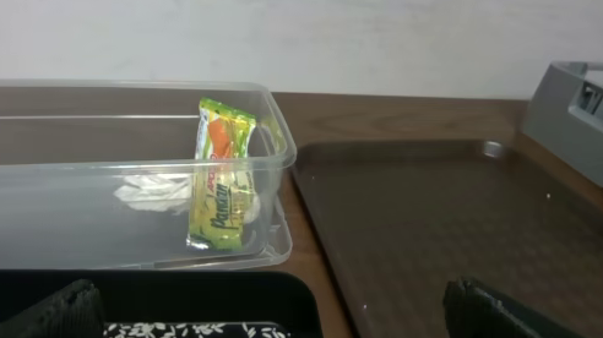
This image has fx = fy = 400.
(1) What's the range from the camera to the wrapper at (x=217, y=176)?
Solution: 10.4 inches
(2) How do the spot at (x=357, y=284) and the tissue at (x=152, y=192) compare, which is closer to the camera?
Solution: the tissue at (x=152, y=192)
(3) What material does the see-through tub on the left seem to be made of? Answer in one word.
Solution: Plastic
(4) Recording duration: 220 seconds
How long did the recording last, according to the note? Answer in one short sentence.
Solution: The recording lasted 220 seconds.
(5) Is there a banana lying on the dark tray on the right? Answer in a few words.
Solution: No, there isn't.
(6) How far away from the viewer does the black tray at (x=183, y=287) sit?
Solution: 9.9 inches
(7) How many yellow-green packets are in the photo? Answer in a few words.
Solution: Just one packet.
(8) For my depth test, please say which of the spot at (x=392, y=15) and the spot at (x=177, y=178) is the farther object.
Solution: the spot at (x=392, y=15)
